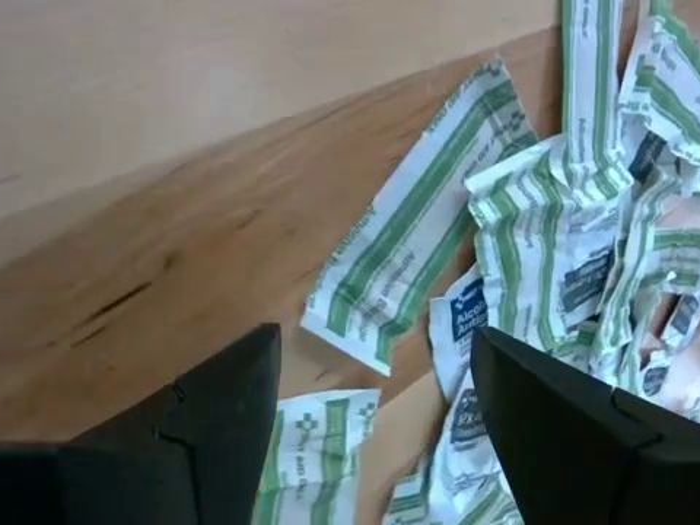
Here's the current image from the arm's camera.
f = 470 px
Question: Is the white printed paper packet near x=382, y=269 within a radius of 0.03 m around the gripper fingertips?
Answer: Yes.

